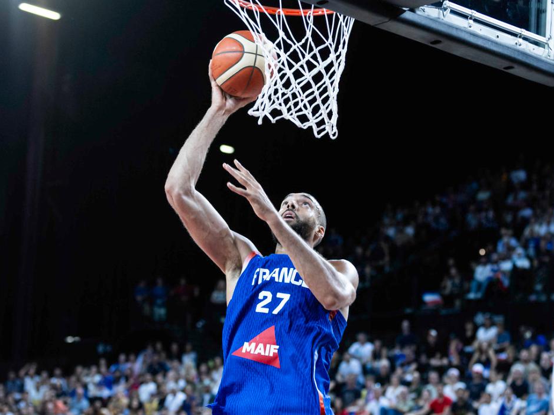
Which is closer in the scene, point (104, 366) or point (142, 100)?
point (104, 366)

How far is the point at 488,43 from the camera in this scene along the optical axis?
4.60 meters

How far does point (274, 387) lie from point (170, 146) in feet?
54.0

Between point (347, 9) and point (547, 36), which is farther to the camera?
point (547, 36)

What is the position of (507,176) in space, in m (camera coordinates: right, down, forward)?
(4.86, -0.65, 18.17)

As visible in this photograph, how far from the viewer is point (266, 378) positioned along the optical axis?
369 cm

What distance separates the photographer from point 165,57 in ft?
59.4

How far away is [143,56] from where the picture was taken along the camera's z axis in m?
18.3

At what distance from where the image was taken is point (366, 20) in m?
4.22

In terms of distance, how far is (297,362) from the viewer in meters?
3.72

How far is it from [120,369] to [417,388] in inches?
287

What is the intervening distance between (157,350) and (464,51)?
13.5 meters

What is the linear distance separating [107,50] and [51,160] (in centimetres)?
380

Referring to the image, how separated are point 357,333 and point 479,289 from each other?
248 cm

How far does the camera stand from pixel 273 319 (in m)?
3.81

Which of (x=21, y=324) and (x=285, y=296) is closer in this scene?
(x=285, y=296)

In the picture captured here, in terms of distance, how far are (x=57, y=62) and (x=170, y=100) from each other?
8.57 feet

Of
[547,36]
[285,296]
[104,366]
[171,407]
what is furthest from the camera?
[104,366]

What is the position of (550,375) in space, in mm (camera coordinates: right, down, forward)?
(3403, 2095, 10724)

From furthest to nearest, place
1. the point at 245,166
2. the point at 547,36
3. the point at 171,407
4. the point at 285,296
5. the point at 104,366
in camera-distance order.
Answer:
the point at 245,166 → the point at 104,366 → the point at 171,407 → the point at 547,36 → the point at 285,296

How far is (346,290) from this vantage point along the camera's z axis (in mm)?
3790

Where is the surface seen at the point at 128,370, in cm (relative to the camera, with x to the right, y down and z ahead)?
(-290, 318, 1668)

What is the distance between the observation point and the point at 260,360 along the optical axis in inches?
147
